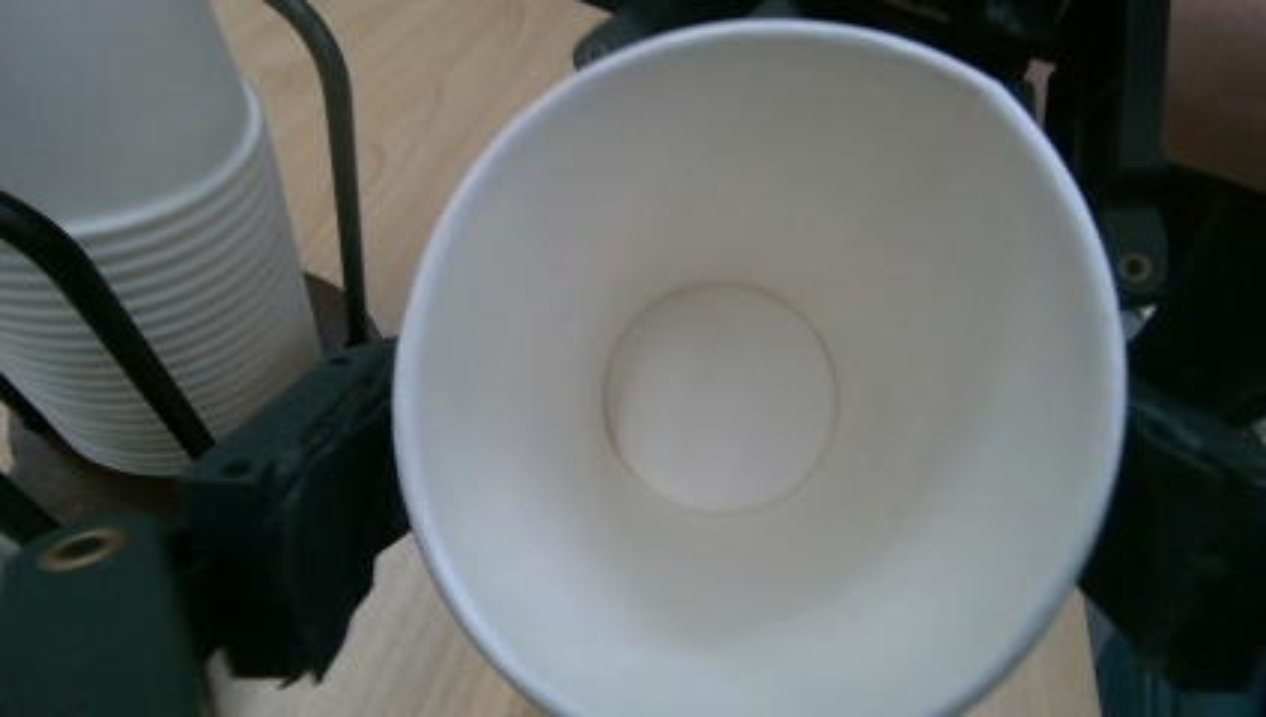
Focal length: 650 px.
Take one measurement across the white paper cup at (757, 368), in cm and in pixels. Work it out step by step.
Real span ≈ 7.3 cm
Endpoints: (398, 368), (1121, 368)
Span in the image = 1121 − 398 = 723 px
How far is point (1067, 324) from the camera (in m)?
0.067
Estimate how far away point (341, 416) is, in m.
0.076
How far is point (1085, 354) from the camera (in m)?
0.066
